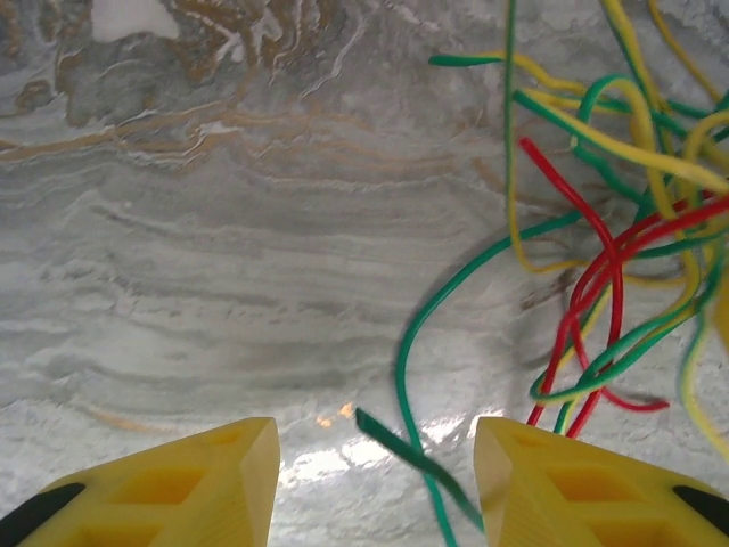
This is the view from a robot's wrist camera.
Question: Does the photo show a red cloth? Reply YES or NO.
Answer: NO

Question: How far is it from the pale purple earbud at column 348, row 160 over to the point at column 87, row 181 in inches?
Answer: No pale purple earbud in this image

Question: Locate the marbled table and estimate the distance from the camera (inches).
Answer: column 204, row 285, 5.0 inches

